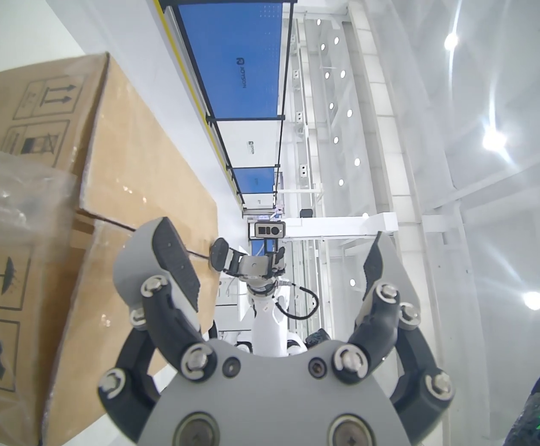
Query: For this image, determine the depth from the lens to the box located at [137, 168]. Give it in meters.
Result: 0.159 m.
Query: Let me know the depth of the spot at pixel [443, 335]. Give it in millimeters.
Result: 3985 mm.
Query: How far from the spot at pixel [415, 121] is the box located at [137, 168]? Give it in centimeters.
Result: 610.8 cm.
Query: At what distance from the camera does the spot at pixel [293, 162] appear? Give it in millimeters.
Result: 6737 mm.
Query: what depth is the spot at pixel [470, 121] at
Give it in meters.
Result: 3.384 m.
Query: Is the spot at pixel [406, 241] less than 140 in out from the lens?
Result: No.
